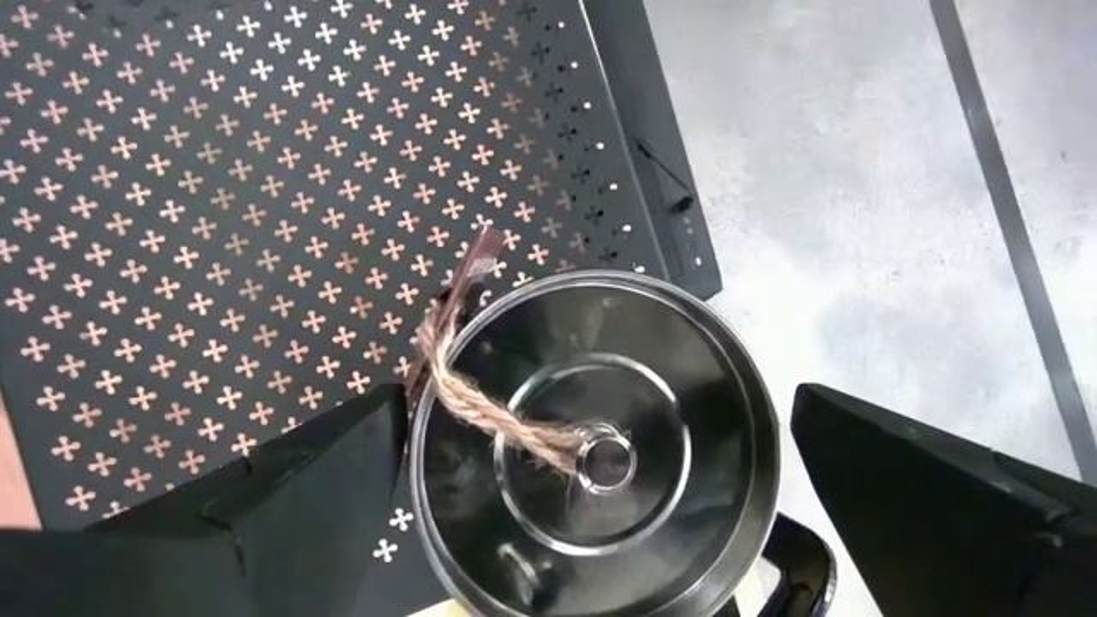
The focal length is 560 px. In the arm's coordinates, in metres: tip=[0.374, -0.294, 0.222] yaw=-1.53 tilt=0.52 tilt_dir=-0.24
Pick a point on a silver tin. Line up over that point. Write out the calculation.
Silver tin: at (590, 455)
Going straight down, the gripper lands at: (601, 402)
Error right in the image ≈ -0.003 m
Error up in the image ≈ -0.011 m
Image right, in the arm's axes = (cos(yaw), sin(yaw)) = (cos(-1.53), sin(-1.53)) = (0.041, -0.999)
Image up, in the arm's axes = (-sin(yaw), cos(yaw)) = (0.999, 0.041)
Move = error right × image right + error up × image up = -0.003 × (0.041, -0.999) + (-0.011) × (0.999, 0.041) = (-0.011, 0.003) m
Target = tip + move = (0.374, -0.294) + (-0.011, 0.003) = (0.363, -0.291) m
Distance to move = √((-0.011)² + 0.003²) = 0.011 m
Already lined up (within 0.02 m)? 0.011 < 0.02, so yes
